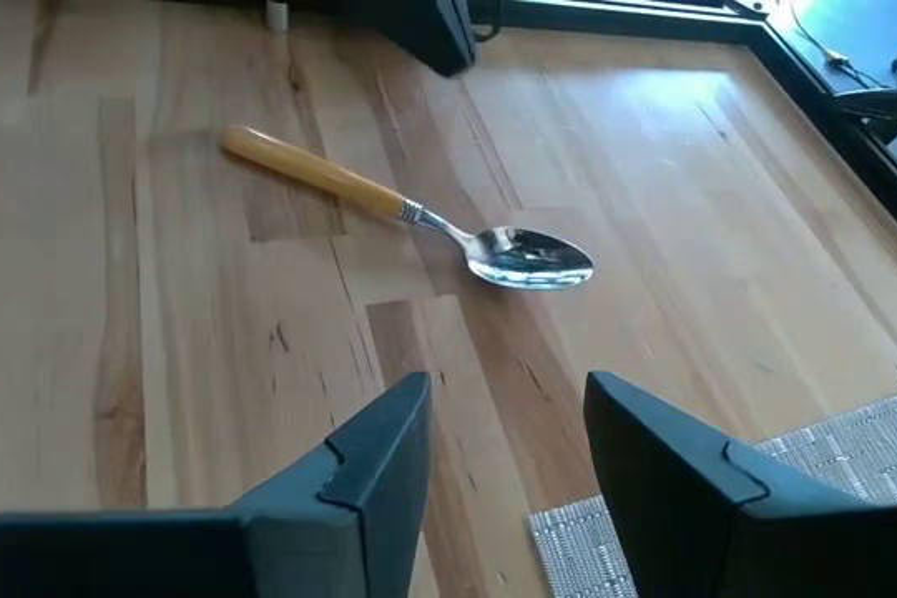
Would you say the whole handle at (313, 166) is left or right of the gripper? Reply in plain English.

It's left for the whole handle at (313, 166).

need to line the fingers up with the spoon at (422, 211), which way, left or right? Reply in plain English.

I'd say left.

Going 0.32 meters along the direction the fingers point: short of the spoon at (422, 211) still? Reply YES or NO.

NO.

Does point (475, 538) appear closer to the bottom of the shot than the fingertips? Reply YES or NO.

YES.

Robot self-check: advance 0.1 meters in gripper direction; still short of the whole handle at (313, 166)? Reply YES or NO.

YES.

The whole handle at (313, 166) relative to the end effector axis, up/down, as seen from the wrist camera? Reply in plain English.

Moving 0.025 meters up aligns it.

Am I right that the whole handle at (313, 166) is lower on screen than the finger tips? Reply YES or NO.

NO.

